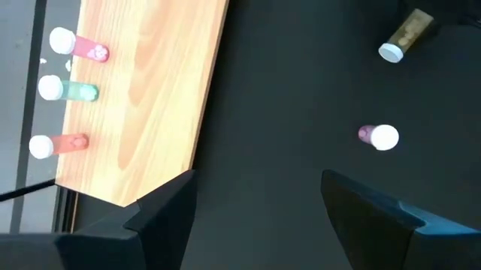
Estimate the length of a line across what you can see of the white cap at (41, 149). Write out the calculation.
Actual span ≈ 2.9 cm
Edges: (41, 135), (41, 158)
Span in pixels = 158 - 135 = 23 px
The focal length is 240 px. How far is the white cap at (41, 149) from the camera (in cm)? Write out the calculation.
Depth = focal length * actual span / span in pixels = 240 * 2.9 / 23 = 30.3 cm
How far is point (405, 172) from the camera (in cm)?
30.5
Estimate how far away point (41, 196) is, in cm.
41.8
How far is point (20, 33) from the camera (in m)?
0.408
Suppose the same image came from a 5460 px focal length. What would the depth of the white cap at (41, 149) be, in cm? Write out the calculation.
Depth = focal length * actual span / span in pixels = 5460 * 2.9 / 23 = 688.4 cm
